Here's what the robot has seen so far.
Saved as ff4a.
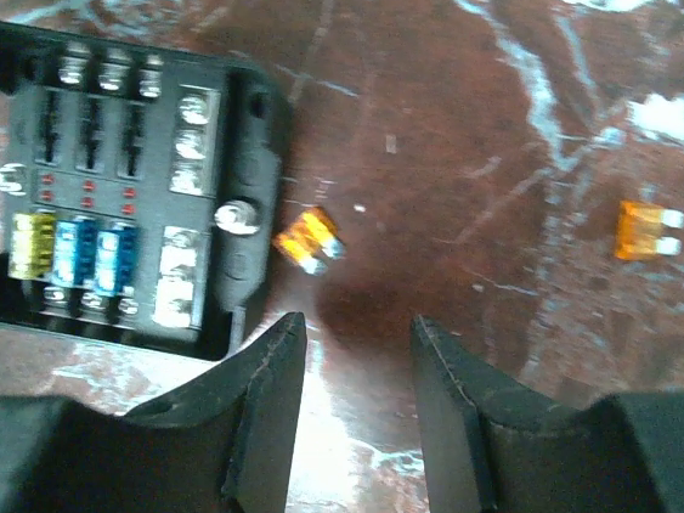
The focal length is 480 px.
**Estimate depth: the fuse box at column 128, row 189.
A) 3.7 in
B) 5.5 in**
B

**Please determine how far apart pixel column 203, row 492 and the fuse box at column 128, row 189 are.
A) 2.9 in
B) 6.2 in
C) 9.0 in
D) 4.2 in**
D

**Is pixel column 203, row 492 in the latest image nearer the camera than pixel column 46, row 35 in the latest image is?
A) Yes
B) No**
A

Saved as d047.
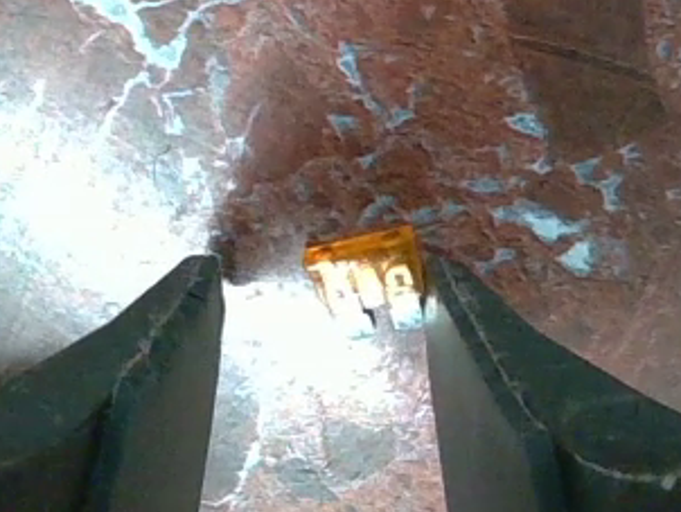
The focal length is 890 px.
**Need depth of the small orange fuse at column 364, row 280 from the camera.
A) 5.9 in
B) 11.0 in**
A

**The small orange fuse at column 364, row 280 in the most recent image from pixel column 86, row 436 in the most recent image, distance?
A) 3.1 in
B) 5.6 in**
A

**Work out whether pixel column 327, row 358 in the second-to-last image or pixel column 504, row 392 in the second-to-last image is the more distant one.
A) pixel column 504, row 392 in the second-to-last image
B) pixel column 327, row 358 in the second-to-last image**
B

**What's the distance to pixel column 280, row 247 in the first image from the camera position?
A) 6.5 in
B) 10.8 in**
A

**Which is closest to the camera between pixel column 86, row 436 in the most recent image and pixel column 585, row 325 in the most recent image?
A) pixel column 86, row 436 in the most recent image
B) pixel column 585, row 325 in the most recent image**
A

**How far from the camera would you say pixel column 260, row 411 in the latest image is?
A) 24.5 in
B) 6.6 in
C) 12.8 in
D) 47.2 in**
B

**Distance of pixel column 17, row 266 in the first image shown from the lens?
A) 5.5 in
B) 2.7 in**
A

